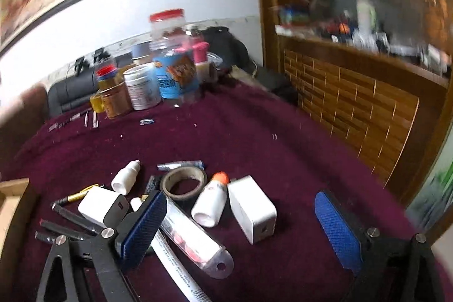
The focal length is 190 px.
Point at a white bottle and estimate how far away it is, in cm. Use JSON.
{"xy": [209, 203], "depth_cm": 17.0}
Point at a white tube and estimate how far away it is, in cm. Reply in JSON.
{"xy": [184, 273], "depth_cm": 11.9}
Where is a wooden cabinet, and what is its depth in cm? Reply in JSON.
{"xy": [358, 101], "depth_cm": 70.2}
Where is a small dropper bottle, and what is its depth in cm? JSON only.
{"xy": [124, 176], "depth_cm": 21.0}
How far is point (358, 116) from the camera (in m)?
0.725
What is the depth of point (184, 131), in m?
0.334
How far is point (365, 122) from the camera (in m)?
0.698
